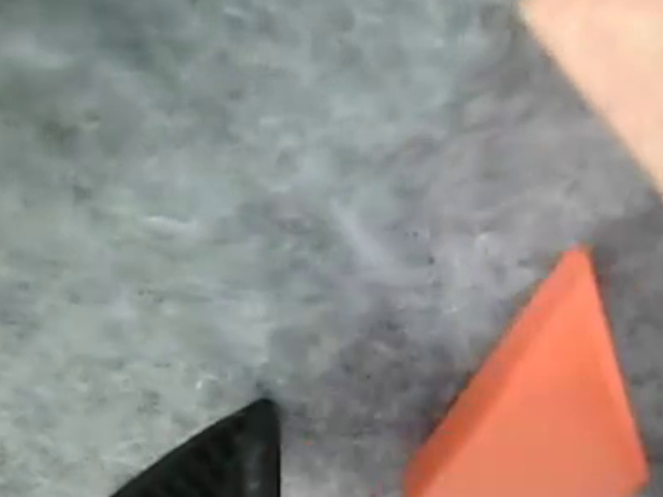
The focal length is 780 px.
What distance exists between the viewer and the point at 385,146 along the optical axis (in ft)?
0.30

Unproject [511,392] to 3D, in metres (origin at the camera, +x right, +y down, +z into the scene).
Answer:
(0.023, 0.019, 0.101)

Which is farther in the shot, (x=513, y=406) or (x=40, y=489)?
(x=40, y=489)

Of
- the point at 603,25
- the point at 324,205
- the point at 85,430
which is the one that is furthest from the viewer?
the point at 85,430

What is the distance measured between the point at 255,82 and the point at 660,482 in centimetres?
8.3

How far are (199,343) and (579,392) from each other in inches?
2.02

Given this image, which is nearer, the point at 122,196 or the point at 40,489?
the point at 122,196

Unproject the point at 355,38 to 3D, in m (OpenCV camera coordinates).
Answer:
(0.003, -0.022, 0.085)

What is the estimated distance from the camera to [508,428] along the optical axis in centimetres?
10.5

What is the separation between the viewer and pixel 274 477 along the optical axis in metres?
0.11

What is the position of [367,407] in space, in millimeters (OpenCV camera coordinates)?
(5, 23, 113)

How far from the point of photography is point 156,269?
0.338ft

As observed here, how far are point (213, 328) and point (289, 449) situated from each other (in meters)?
0.03

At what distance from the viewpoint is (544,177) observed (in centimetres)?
9.2

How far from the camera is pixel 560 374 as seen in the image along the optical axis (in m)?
0.10

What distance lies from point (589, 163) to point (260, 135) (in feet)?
0.12

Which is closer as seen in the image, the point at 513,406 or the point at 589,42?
the point at 589,42

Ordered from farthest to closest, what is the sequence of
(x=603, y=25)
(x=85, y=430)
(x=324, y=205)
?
(x=85, y=430) > (x=324, y=205) > (x=603, y=25)

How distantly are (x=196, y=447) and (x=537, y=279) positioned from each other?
0.166ft

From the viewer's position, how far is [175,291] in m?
0.10

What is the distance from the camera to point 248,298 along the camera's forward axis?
104 mm

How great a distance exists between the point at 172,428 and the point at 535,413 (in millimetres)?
54

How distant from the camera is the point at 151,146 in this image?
3.68 inches
